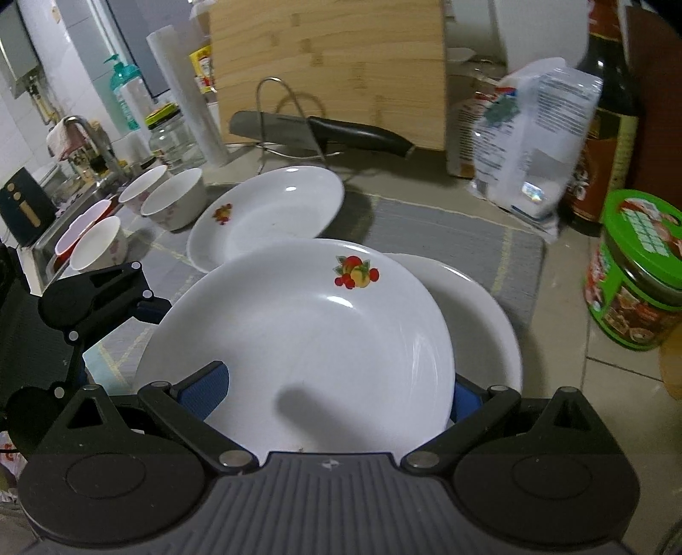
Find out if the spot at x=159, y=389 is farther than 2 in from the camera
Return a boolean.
True
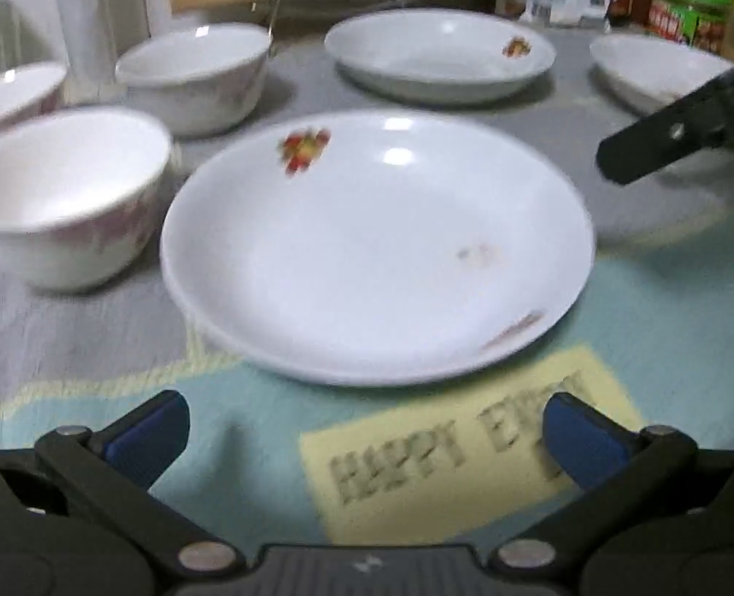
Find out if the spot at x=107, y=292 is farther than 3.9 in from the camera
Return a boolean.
True
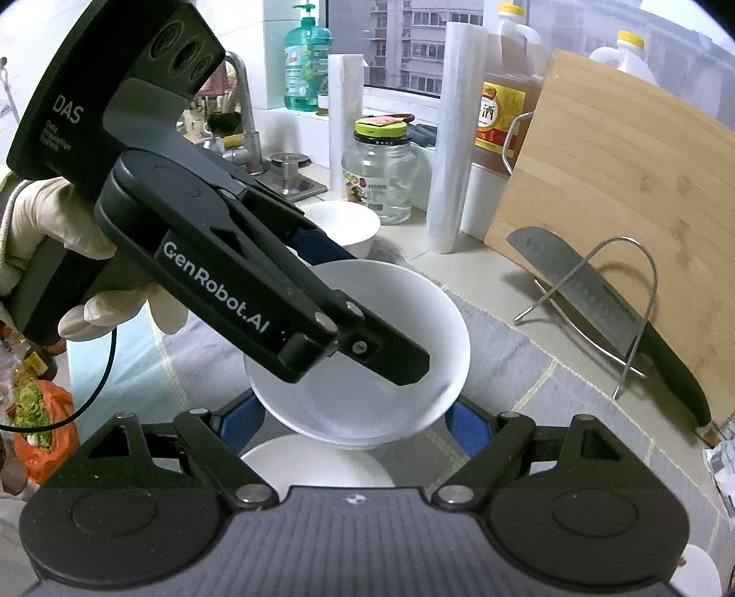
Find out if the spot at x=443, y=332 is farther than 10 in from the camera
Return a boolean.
False
